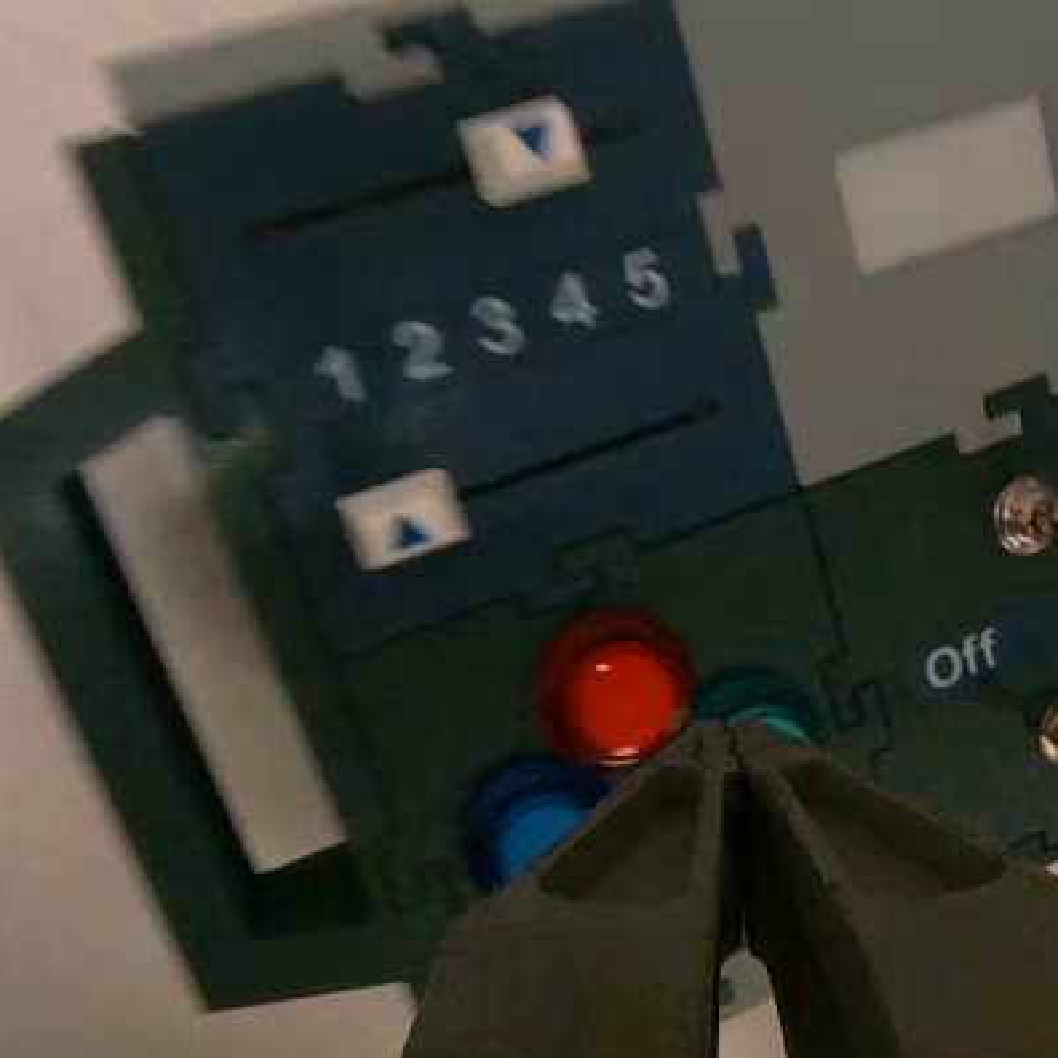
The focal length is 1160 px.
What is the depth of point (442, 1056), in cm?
7.0
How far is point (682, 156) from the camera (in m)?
0.222
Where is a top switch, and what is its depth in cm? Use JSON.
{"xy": [522, 140], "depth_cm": 20.6}
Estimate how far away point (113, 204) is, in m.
0.196
